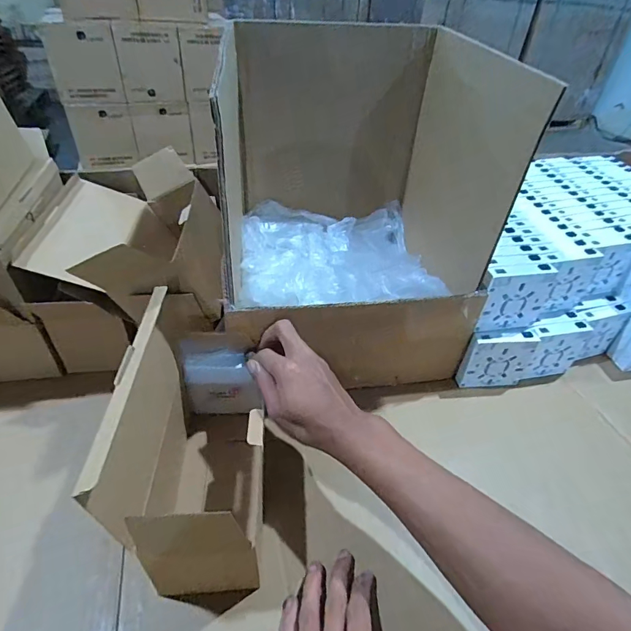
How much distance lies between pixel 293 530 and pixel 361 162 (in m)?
0.536

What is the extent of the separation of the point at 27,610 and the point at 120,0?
2.576 m

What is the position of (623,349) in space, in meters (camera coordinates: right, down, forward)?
(0.453, 0.050, 0.609)

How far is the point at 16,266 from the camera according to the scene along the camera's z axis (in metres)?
0.431

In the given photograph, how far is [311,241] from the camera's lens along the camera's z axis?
2.099 ft

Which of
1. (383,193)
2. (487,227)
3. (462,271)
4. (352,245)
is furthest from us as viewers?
(383,193)

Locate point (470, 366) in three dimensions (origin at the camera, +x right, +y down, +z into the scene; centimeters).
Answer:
(20.6, 6.7, 54.9)

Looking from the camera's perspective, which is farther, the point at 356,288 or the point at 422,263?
the point at 422,263

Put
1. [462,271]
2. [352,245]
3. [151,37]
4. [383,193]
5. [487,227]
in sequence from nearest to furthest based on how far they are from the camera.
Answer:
[487,227], [462,271], [352,245], [383,193], [151,37]

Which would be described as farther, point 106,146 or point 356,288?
point 106,146

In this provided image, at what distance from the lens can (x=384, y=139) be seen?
0.642m

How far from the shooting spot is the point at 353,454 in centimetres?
36.2

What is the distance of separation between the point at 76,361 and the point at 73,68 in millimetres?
2142

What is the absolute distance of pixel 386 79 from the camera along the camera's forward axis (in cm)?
58.6

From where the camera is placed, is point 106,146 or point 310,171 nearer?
point 310,171

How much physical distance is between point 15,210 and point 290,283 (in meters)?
0.324

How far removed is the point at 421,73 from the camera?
59.1 cm

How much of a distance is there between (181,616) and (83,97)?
8.278ft

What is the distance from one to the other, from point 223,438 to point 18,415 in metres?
0.241

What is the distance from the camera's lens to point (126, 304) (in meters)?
0.457

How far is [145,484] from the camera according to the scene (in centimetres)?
33.8

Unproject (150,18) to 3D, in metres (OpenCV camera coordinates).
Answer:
(-0.832, -1.495, 2.086)

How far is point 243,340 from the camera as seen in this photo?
463 mm
